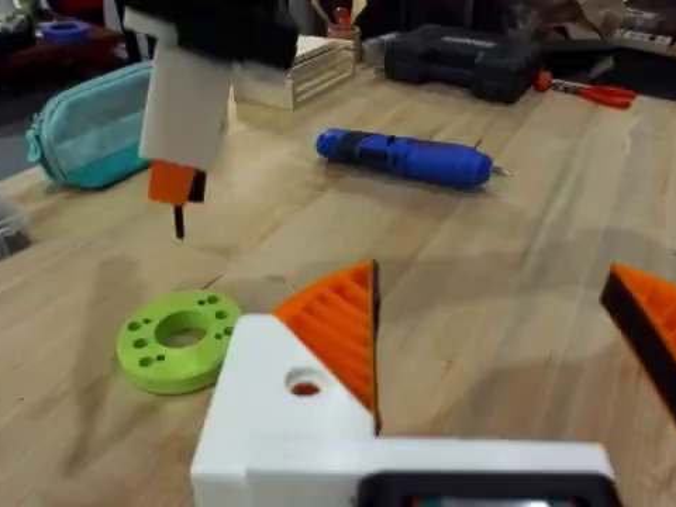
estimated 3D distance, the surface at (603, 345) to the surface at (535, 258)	11.3 centimetres
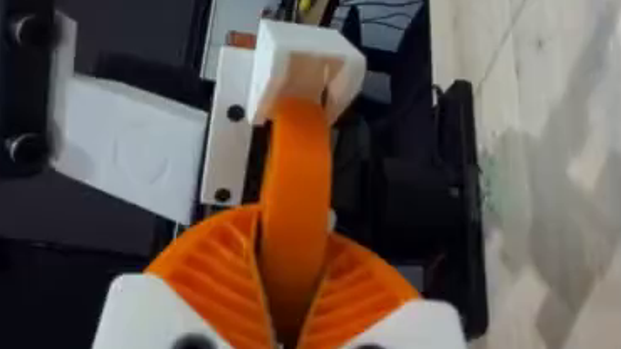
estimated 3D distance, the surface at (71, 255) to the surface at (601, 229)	152.7 centimetres
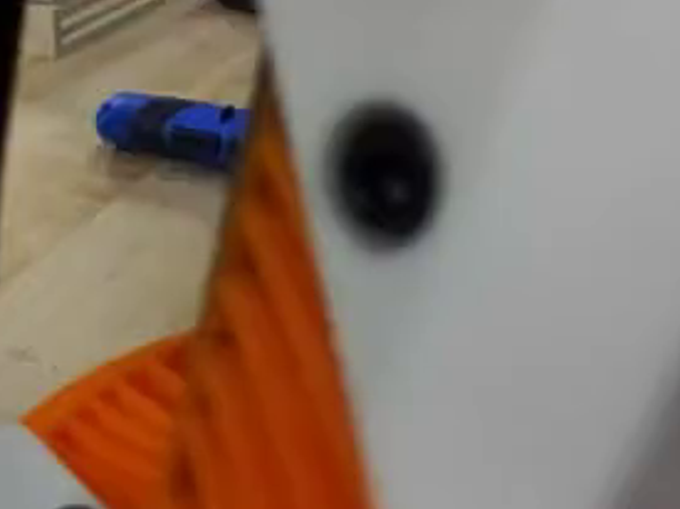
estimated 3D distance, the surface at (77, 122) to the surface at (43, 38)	13.1 centimetres
